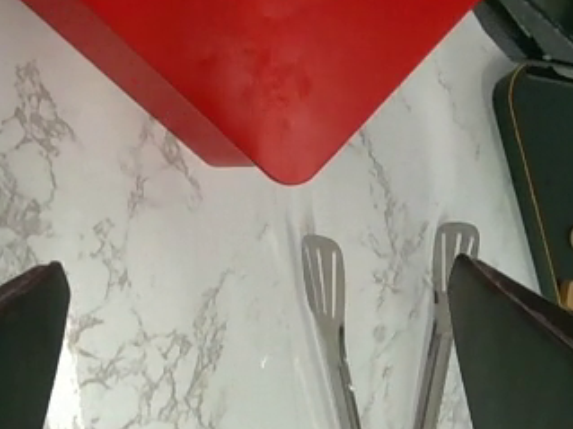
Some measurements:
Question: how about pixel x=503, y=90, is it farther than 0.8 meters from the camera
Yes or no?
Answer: No

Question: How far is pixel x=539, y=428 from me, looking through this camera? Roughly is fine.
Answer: 0.10 meters

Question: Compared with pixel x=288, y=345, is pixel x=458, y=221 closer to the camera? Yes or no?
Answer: No

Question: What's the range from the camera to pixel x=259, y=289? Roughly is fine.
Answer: 0.46 meters

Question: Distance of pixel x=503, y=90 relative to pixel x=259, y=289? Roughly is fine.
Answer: 0.27 meters

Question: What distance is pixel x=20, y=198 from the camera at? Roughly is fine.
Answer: 0.37 meters

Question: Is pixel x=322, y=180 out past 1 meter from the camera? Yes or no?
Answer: No

